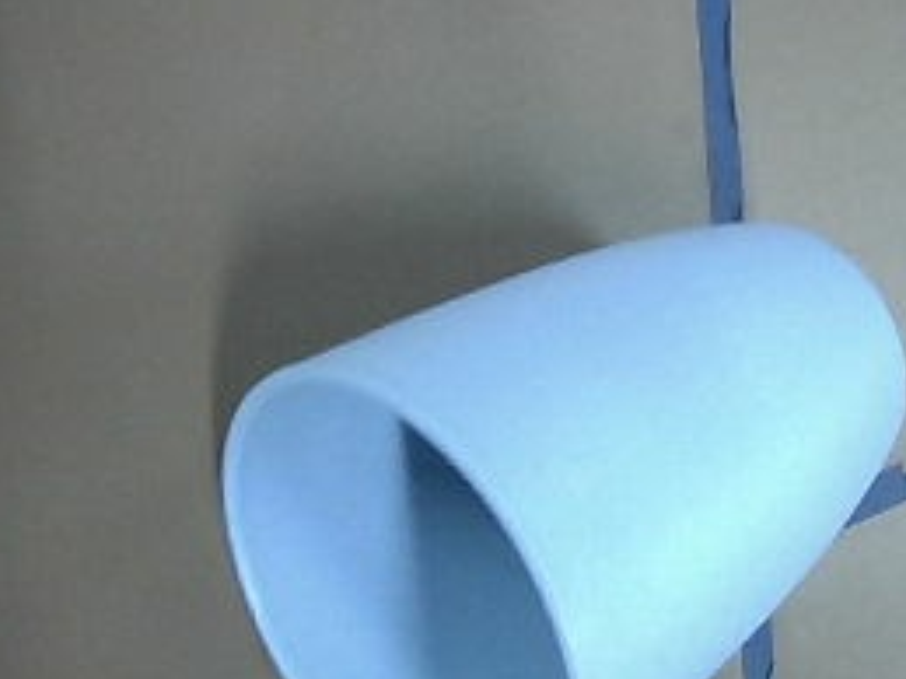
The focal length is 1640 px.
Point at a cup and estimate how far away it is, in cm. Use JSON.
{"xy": [515, 516], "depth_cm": 22.0}
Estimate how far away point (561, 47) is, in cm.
31.1
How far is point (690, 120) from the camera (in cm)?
33.5
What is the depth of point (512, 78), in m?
0.304
